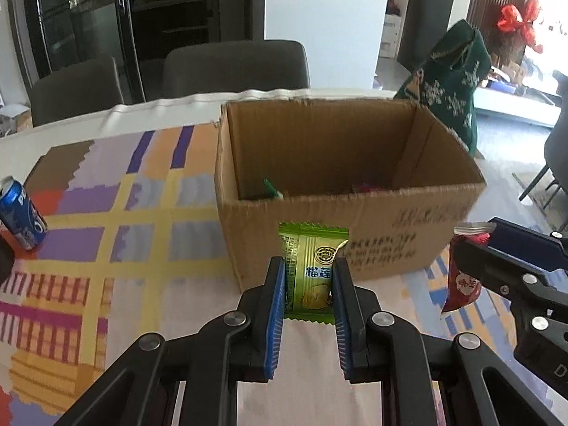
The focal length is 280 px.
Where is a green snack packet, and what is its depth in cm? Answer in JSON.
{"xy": [313, 270], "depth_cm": 11.2}
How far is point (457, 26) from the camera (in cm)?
36.7
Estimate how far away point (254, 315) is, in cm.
8.1
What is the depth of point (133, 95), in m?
1.341
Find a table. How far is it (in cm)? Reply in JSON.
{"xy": [95, 249], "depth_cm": 30.1}
